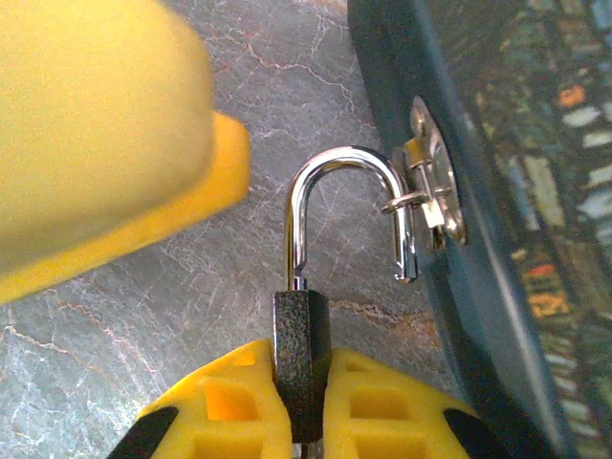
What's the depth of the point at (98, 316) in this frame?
About 0.127 metres from the camera.
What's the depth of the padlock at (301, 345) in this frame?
About 0.076 metres from the camera.
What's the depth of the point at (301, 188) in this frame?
About 0.084 metres from the camera.
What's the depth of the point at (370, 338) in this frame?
About 0.113 metres from the camera.
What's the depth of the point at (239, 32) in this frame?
About 0.135 metres from the camera.
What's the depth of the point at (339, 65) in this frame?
About 0.128 metres from the camera.
